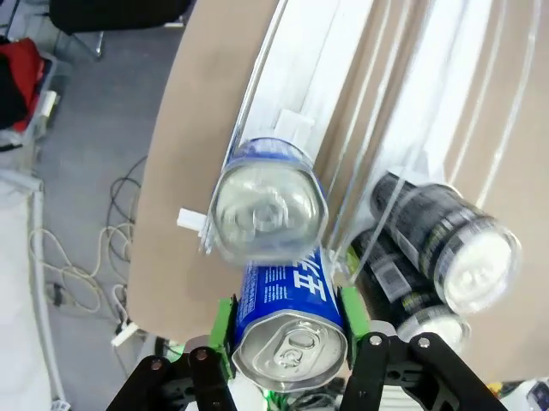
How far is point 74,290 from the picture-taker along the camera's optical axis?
1.369 m

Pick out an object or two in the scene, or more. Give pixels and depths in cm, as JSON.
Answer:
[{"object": "slim blue-and-white drink can", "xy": [287, 294], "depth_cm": 12.4}]

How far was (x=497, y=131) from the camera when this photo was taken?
25.9cm

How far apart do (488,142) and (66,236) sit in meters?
1.613

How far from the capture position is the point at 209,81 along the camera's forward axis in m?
0.237

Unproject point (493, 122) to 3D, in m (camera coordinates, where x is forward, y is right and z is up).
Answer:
(0.255, 0.219, 0.102)

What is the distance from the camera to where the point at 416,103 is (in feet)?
0.801

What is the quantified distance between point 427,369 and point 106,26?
91.5 cm

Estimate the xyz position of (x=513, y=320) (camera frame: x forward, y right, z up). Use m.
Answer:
(0.361, 0.355, -0.151)

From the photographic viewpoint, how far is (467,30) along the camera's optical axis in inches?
8.52

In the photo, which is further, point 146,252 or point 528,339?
point 528,339

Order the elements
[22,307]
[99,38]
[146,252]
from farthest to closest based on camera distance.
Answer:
1. [22,307]
2. [99,38]
3. [146,252]

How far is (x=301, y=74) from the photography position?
23.3 cm

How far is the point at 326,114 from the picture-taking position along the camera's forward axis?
0.806 feet

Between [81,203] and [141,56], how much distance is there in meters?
0.699

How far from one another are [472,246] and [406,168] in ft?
0.459

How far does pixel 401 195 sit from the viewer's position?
21.6 cm

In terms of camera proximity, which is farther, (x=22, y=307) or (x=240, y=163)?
(x=22, y=307)
